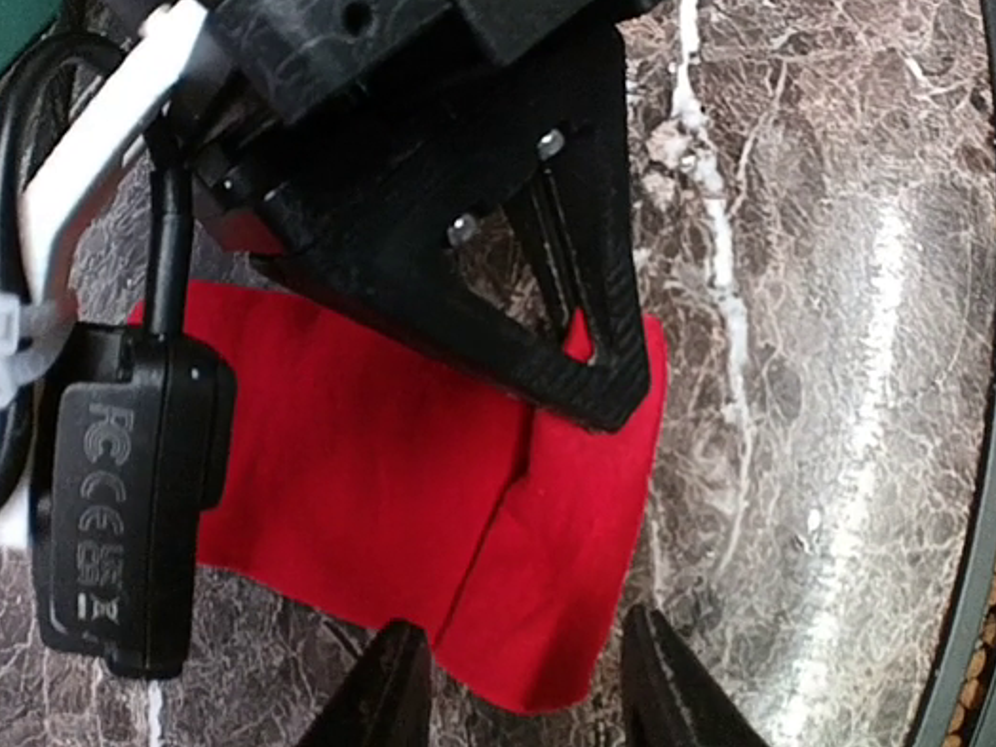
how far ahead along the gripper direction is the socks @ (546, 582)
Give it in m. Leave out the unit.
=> 0.033
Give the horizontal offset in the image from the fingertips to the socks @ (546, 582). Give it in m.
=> 0.005 to the right
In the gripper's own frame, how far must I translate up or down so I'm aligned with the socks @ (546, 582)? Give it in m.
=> 0.025 down
